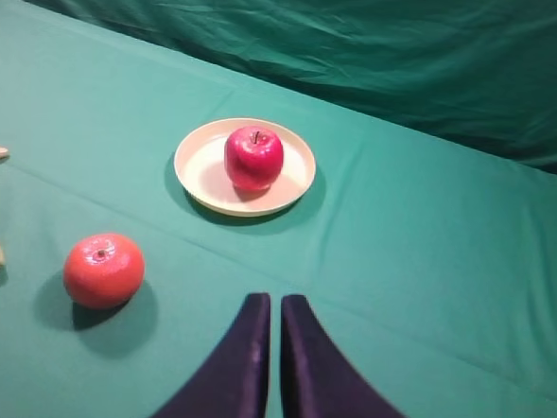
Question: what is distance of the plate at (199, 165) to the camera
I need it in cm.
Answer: ~62.2cm.

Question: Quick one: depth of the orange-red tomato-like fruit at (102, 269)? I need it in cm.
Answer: ~44.1cm.

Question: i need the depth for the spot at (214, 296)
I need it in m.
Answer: ~0.494m.

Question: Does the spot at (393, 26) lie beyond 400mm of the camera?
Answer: Yes.

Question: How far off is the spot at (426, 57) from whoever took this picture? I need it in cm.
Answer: ~68.9cm.

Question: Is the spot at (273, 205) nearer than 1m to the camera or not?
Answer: Yes.

